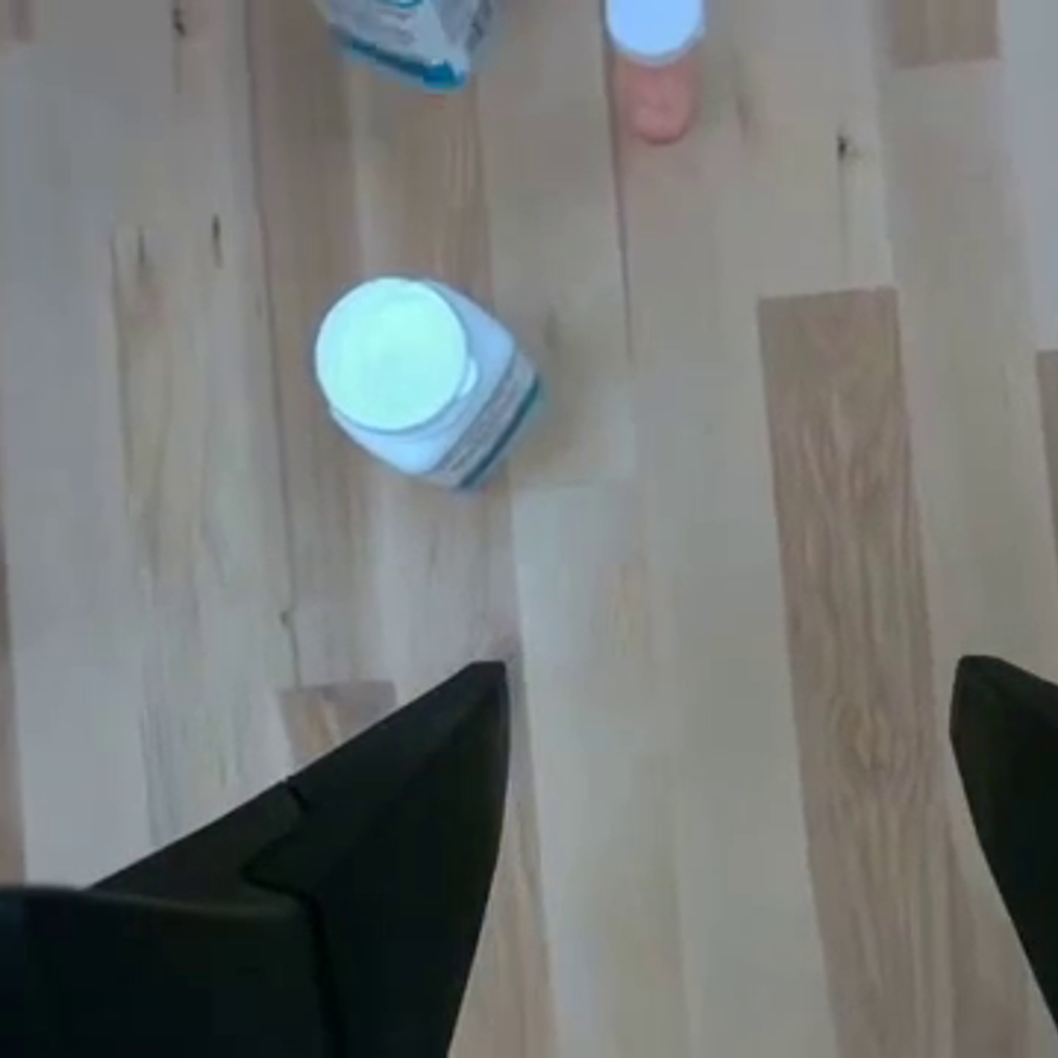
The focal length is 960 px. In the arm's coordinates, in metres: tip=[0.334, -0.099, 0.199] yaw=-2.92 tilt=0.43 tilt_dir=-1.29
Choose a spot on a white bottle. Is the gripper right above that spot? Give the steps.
White bottle: pixel (430, 380)
Going straight down, the gripper lands at: (693, 649)
Error right in the picture ~ -0.067 m
Error up in the picture ~ 0.068 m
Picture right, in the arm's axes = (cos(yaw), sin(yaw)) = (cos(-2.92), sin(-2.92)) = (-0.976, -0.220)
Picture up, in the arm's axes = (-sin(yaw), cos(yaw)) = (0.220, -0.976)
Move = error right * picture right + error up * picture up = -0.067 * (-0.976, -0.220) + 0.068 * (0.220, -0.976) = (0.080, -0.052) m
Target = tip + move = (0.334, -0.099) + (0.080, -0.052) = (0.414, -0.151) m
Length of the move = sqrt(0.080**2 + (-0.052)**2) = 0.095 m
Lined up (within 0.02 m)? 0.095 >= 0.02, so no
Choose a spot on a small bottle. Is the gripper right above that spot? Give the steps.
Small bottle: pixel (665, 54)
Going straight down, the gripper lands at: (693, 649)
Error right in the picture ~ -0.008 m
Error up in the picture ~ 0.165 m
Picture right, in the arm's axes = (cos(yaw), sin(yaw)) = (cos(-2.92), sin(-2.92)) = (-0.976, -0.220)
Picture up, in the arm's axes = (-sin(yaw), cos(yaw)) = (0.220, -0.976)
Move = error right * picture right + error up * picture up = -0.008 * (-0.976, -0.220) + 0.165 * (0.220, -0.976) = (0.044, -0.159) m
Target = tip + move = (0.334, -0.099) + (0.044, -0.159) = (0.378, -0.258) m
Length of the move = sqrt(0.044**2 + (-0.159)**2) = 0.165 m
Lined up (within 0.02 m)? 0.165 >= 0.02, so no
